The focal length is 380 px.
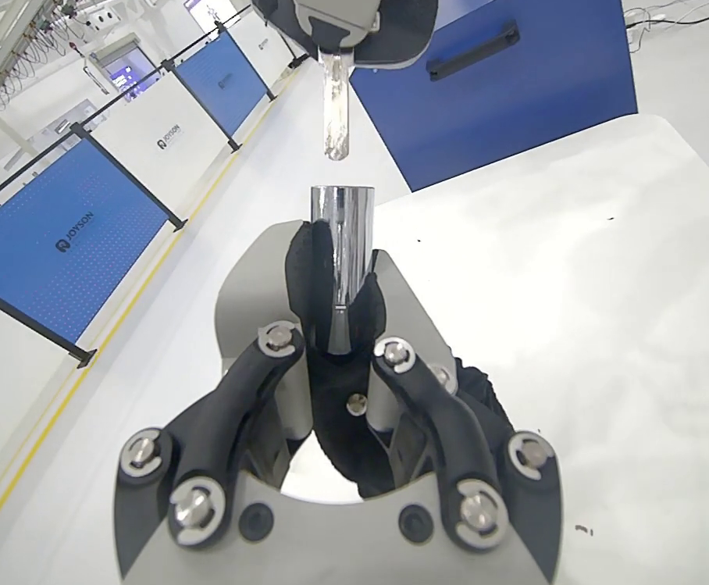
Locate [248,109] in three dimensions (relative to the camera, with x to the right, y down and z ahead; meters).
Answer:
(-1.414, -2.437, 4.741)

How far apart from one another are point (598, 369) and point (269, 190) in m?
2.81

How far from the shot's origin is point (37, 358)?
95.98 inches

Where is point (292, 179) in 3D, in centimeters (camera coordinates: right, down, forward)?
(-47.1, -85.7, 276.7)

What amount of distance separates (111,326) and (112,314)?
128 mm

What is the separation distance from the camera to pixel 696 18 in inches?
60.44

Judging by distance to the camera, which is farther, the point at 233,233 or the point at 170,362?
the point at 233,233

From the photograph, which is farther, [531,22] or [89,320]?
[89,320]

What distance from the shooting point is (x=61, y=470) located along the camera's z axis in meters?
1.87

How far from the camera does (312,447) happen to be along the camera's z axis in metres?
0.42

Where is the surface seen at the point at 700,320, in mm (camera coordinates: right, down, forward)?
(302, 25, 323)

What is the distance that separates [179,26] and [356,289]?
22.434ft

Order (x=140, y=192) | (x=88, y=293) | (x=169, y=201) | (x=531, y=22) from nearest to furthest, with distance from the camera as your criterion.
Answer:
(x=531, y=22)
(x=88, y=293)
(x=140, y=192)
(x=169, y=201)

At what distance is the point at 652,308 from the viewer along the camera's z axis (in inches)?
13.83

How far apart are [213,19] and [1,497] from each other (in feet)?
19.65

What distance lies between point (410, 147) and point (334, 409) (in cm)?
67.9

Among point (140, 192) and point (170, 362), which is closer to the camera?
point (170, 362)

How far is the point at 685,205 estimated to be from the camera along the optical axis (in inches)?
15.53

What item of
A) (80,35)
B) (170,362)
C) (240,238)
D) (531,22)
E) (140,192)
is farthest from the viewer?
(80,35)

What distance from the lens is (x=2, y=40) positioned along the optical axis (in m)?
4.13

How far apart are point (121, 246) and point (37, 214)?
25.01 inches

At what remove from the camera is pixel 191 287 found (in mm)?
2482

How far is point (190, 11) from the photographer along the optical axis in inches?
195.87
